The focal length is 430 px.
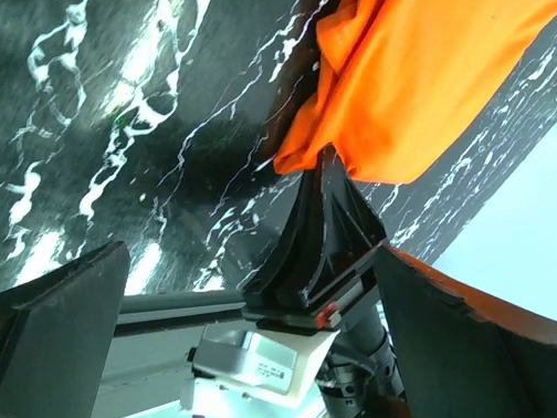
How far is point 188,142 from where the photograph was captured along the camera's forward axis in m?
0.241

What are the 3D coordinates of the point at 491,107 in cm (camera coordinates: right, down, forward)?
(24.6, -11.7, 50.5)

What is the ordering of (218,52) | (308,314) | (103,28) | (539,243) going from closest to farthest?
(103,28)
(218,52)
(308,314)
(539,243)

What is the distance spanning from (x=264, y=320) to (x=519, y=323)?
0.657 feet

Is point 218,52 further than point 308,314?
No

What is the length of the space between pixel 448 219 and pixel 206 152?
53.7 cm

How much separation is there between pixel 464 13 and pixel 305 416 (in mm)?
933

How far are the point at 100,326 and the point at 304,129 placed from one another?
19.0cm

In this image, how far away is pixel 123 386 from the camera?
0.367 m

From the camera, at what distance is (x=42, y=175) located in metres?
0.196

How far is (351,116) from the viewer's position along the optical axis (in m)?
0.284

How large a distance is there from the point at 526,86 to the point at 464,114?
0.749ft

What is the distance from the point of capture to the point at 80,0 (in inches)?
6.23

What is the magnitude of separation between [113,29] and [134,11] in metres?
0.012

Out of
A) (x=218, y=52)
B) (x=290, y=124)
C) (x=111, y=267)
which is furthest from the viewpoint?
(x=290, y=124)

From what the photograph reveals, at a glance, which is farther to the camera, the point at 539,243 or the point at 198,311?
the point at 539,243

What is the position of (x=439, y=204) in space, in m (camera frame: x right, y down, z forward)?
(0.224, -0.007, 0.611)

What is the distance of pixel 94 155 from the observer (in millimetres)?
207

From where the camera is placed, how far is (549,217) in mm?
785

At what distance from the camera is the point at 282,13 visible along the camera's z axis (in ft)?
0.736

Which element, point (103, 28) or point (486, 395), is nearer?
point (486, 395)

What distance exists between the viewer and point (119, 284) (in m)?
0.137

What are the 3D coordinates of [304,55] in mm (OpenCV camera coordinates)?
(15, -92, 255)
